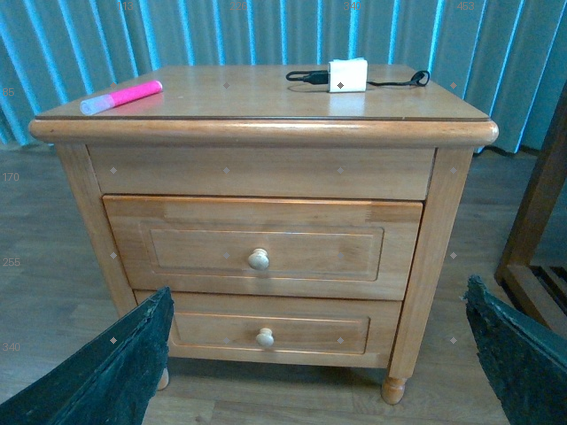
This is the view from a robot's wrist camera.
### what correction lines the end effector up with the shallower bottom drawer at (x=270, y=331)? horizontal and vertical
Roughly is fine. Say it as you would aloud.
Left twenty-nine millimetres, then down three hundred thirty-seven millimetres.

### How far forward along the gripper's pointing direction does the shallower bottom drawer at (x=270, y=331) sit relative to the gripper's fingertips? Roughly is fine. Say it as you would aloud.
Two hundred eighty-nine millimetres.

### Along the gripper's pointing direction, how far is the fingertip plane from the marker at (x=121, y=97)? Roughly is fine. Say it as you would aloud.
Three hundred fifty-five millimetres.

